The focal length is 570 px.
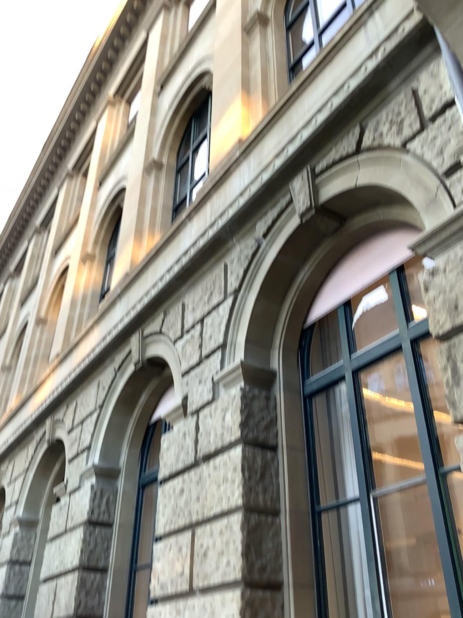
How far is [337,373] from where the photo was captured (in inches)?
189

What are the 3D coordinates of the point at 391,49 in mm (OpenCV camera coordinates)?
(1191, -1934, 4161)

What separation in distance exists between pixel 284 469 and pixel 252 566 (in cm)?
77

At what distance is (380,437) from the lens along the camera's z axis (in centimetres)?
426

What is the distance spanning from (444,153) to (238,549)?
3.12 meters

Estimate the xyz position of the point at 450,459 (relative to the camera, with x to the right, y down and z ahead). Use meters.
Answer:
(1.13, 0.77, 2.95)

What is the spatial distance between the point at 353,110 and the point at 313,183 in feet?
2.23

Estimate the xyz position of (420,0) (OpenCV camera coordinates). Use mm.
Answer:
(879, -1428, 2582)

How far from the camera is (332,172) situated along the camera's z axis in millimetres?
4688

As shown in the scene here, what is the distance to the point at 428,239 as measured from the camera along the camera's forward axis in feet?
11.6

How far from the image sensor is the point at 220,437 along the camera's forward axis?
196 inches

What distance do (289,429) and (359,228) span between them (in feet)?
5.86

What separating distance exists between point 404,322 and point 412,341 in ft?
0.83

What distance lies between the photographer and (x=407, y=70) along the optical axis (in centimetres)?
412

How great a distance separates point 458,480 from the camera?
2853mm

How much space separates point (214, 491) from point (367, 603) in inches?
56.3

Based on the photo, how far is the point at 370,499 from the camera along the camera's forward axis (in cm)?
412

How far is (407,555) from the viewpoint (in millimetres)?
3749
